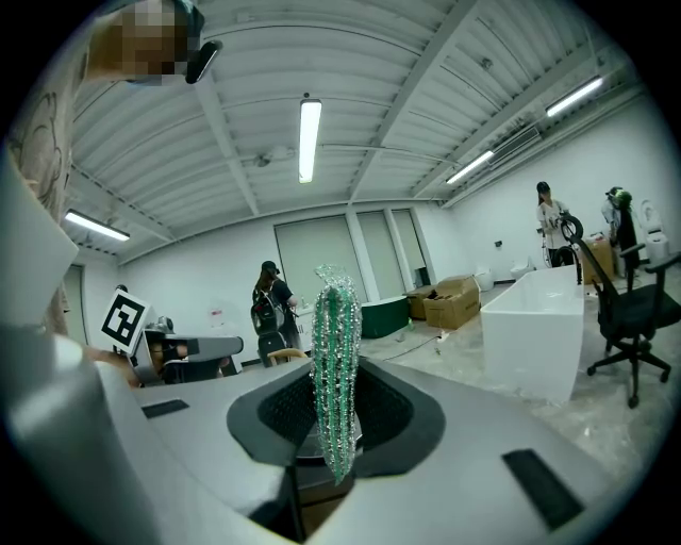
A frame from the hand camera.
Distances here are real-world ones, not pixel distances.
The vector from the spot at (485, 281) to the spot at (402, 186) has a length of 3.2 meters.
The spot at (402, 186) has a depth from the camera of 3.5 meters.
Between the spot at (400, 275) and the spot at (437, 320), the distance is 1.7 meters.
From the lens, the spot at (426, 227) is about 4.0 meters away.
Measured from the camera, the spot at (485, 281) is 3.2 meters away.
